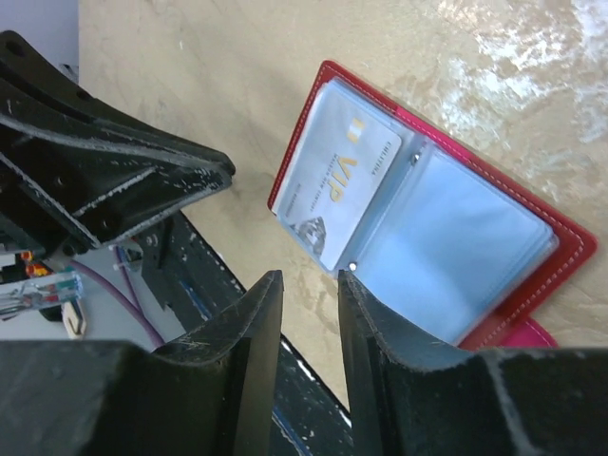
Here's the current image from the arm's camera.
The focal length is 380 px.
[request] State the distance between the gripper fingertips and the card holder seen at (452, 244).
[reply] 0.066 m
